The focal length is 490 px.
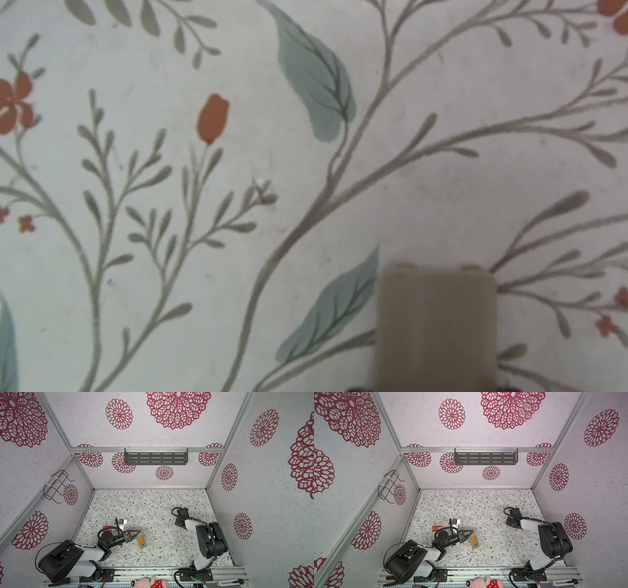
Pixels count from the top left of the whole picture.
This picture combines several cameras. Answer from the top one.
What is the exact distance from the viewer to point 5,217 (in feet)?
0.43

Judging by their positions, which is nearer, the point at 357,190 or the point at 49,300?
the point at 357,190

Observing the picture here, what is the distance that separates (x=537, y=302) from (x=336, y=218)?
44 mm

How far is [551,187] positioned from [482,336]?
0.03 metres

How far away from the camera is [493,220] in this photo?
96 mm

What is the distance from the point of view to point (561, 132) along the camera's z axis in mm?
91

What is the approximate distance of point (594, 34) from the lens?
8.8 centimetres

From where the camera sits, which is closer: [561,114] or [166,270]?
[561,114]

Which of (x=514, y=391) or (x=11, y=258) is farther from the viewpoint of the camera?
(x=11, y=258)

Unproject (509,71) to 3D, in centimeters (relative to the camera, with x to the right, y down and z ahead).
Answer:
(4.0, -2.4, 9.4)

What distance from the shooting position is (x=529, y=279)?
9.4 cm

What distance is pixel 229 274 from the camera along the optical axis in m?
0.12

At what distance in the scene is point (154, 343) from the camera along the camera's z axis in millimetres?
121

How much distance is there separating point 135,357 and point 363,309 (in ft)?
0.17

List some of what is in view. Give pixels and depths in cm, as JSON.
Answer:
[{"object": "beige-grey strip", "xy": [434, 342], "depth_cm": 9.6}]

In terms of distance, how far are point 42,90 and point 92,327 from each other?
0.05 meters

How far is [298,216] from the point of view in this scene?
0.11 m

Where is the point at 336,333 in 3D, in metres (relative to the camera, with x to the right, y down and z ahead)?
(0.006, 0.026, 0.108)
